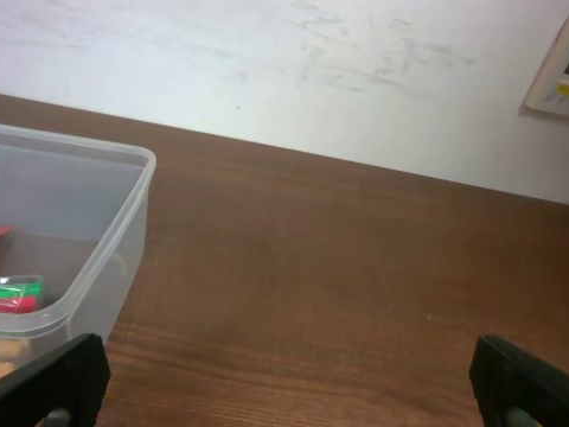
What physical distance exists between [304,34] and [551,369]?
556 millimetres

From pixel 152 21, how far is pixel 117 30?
0.175 ft

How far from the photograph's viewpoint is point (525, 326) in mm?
374

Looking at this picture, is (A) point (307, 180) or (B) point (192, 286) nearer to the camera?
(B) point (192, 286)

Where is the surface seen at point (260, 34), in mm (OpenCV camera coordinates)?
(-35, -257, 552)

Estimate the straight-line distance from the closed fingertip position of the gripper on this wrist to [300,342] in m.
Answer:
0.225

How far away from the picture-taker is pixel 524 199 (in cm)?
63.7

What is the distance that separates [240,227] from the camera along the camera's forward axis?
16.76 inches

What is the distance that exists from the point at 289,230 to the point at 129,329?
0.666 feet

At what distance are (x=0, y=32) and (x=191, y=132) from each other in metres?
0.305

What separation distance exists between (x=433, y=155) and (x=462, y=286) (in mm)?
280

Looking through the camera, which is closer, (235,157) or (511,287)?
(511,287)

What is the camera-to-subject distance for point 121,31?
21.91 inches

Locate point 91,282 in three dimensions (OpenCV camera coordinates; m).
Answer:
(-0.098, 0.035, 0.196)

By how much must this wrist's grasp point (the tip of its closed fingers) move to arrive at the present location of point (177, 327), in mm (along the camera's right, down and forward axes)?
(-84, 54, 204)

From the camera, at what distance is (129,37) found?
561mm

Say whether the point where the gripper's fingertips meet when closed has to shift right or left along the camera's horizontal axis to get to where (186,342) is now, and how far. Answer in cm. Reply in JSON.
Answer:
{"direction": "left", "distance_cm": 7.4}

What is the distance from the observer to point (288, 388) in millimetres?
273

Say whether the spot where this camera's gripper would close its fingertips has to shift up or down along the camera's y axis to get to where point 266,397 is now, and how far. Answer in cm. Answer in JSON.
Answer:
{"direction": "down", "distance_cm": 9.2}

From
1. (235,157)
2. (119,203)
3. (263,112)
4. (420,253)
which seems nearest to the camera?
(119,203)

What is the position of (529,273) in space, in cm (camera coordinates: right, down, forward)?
(29.2, 7.1, 45.4)

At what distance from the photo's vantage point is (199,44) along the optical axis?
562mm

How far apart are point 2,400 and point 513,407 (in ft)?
0.313

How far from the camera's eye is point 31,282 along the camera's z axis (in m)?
0.272

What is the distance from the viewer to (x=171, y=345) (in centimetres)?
28.5

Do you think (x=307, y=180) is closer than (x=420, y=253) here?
No

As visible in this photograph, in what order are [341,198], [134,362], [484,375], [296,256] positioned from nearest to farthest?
[484,375]
[134,362]
[296,256]
[341,198]
